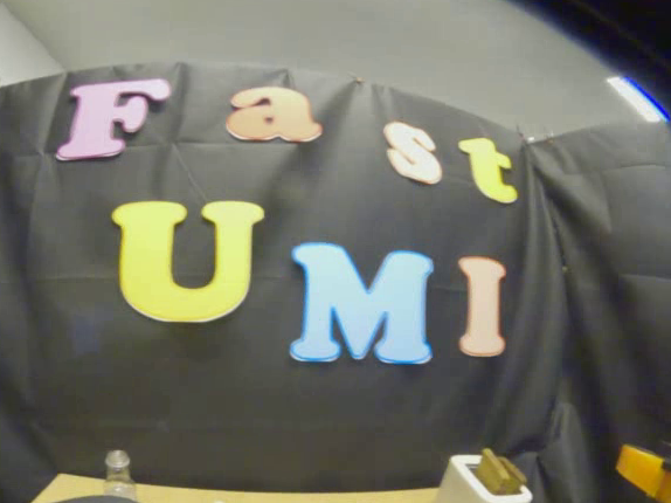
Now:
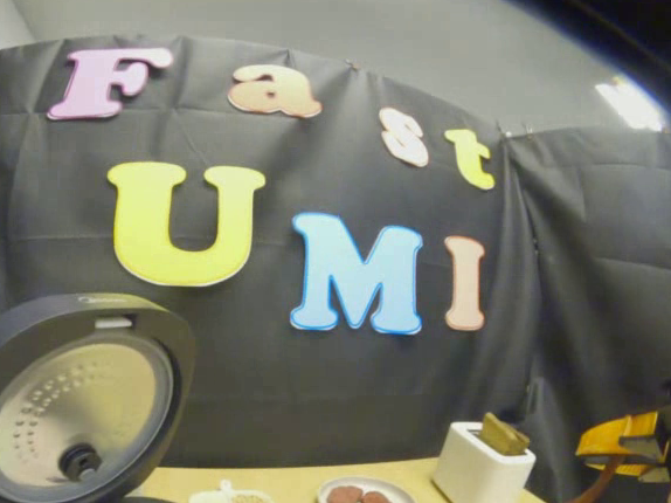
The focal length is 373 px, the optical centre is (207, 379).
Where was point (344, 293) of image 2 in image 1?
[346, 324]
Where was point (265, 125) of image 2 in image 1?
[265, 153]
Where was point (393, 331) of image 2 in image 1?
[399, 361]
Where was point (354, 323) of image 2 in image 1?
[357, 354]
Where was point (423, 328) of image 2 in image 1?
[433, 356]
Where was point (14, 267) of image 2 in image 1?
[34, 303]
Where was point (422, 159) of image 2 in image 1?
[434, 176]
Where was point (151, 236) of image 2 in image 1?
[154, 275]
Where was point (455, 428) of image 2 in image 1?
[454, 462]
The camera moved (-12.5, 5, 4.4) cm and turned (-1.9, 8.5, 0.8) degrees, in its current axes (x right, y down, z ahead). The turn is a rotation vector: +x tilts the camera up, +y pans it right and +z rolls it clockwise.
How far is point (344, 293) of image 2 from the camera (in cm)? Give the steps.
Match in image 1: (346, 324)
Lens distortion: too large to triangulate
Estimated depth ≈ 84.6 cm
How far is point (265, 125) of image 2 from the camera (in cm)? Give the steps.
Match in image 1: (265, 153)
Lens distortion: too large to triangulate
Estimated depth ≈ 73.8 cm
